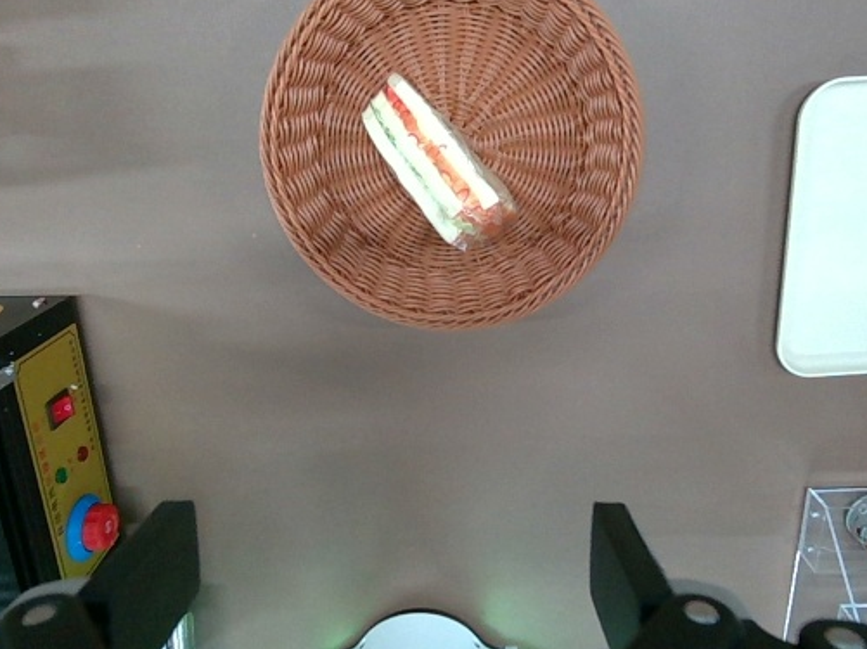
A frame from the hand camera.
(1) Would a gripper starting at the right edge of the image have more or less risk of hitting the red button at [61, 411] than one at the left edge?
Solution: less
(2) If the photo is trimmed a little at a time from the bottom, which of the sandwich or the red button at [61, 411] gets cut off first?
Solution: the red button
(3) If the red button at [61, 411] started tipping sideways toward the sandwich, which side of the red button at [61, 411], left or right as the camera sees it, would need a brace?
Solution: right
